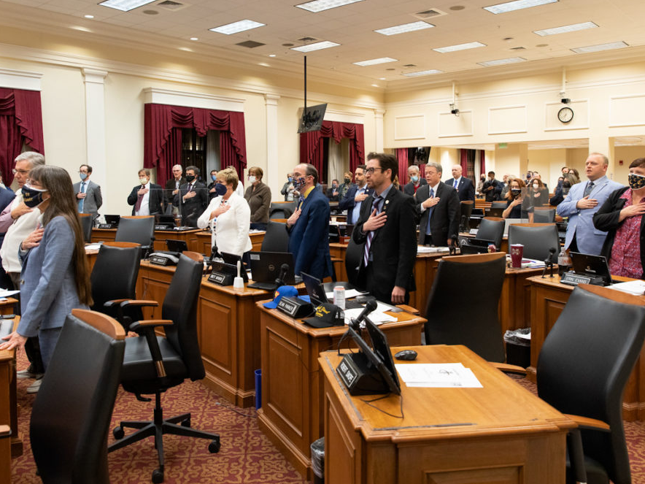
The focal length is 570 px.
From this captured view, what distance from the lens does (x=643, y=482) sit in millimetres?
2827

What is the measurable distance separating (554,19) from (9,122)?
8.95 m

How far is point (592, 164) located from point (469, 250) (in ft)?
4.25

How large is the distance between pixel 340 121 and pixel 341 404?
511 inches

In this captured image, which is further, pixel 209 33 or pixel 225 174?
pixel 209 33

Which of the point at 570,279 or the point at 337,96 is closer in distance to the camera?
the point at 570,279

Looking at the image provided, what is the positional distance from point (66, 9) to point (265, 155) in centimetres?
515

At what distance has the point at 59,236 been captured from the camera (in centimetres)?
275

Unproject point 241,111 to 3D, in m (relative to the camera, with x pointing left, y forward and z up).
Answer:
(1.71, 12.04, 2.78)

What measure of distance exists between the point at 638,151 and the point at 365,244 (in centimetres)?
1900

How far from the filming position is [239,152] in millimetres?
11997

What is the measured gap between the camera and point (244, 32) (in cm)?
1012

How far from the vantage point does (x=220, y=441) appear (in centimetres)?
336

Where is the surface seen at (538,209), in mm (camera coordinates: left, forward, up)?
(-2880, 7566, 428)

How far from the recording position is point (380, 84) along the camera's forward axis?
49.3 feet

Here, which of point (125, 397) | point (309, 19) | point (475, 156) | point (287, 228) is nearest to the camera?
point (125, 397)

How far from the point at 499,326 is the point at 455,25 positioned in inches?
301

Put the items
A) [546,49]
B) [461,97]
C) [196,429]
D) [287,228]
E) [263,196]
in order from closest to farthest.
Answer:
[196,429] → [287,228] → [263,196] → [546,49] → [461,97]

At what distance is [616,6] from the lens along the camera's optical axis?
28.5 ft

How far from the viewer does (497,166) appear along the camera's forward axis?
19289 millimetres

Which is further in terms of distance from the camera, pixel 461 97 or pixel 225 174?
pixel 461 97

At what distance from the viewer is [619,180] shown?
18.5 metres

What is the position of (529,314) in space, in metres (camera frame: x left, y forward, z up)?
(-1.91, 5.26, -0.67)
